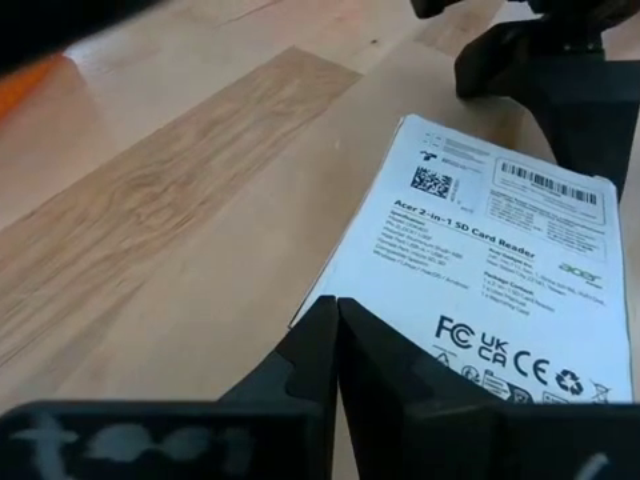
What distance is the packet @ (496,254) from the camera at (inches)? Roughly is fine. Maybe 6 inches.
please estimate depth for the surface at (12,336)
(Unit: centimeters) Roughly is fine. About 10 centimeters.
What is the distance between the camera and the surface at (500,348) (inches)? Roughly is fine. About 5 inches.
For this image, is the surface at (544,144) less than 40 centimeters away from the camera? Yes.
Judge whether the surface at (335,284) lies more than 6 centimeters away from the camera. Yes.
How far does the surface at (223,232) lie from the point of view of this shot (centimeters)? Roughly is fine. 14 centimeters.
